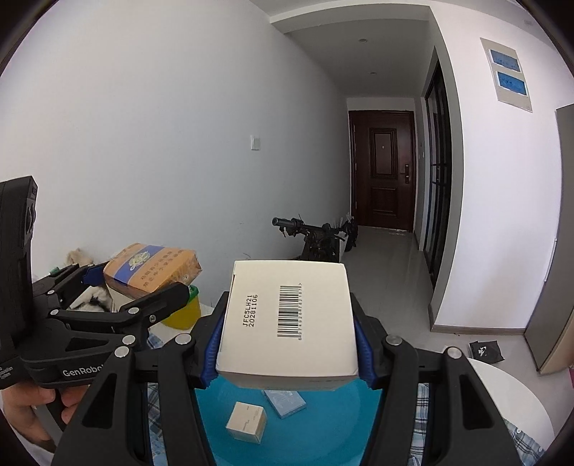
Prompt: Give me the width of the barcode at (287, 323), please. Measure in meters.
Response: Just about 0.010m.

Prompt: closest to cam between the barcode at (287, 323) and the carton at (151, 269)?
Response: The barcode is the nearer one.

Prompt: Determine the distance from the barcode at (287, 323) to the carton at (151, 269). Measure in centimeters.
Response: About 11.1cm.

